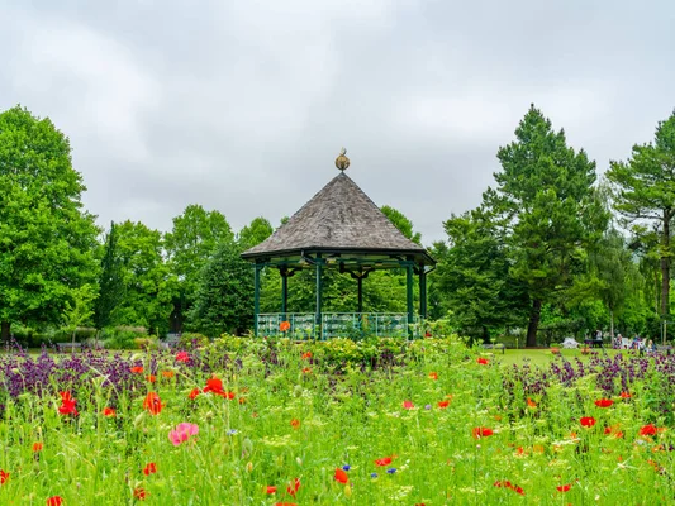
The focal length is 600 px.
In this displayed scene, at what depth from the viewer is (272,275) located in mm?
30766

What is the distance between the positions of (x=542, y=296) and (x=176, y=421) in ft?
90.2

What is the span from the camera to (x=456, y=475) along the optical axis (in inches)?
133

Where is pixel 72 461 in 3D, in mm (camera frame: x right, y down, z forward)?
(-1301, 1024, 2900)

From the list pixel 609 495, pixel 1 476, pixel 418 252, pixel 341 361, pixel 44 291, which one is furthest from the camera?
pixel 44 291

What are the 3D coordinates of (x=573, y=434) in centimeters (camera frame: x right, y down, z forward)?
(172, 133, 440)

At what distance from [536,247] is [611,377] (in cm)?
2414

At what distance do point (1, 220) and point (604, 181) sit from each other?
2954 cm

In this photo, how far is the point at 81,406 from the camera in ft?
18.5

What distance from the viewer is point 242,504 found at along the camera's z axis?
2091 mm

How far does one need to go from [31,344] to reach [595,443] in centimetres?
2825

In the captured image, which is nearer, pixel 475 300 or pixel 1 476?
pixel 1 476

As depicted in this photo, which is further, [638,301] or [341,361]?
[638,301]

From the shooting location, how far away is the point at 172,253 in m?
39.6

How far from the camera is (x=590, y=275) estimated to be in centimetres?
2826

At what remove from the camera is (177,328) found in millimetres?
41033

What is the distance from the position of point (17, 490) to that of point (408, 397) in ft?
13.0

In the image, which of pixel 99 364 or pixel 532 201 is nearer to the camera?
pixel 99 364

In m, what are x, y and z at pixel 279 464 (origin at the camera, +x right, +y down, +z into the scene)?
(-0.28, 1.01, 2.82)

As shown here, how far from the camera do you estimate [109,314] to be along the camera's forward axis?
28.0m

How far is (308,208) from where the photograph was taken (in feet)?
53.7

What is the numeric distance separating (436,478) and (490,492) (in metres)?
0.36

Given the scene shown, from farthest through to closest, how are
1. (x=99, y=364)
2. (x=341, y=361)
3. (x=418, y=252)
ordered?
(x=418, y=252) → (x=341, y=361) → (x=99, y=364)
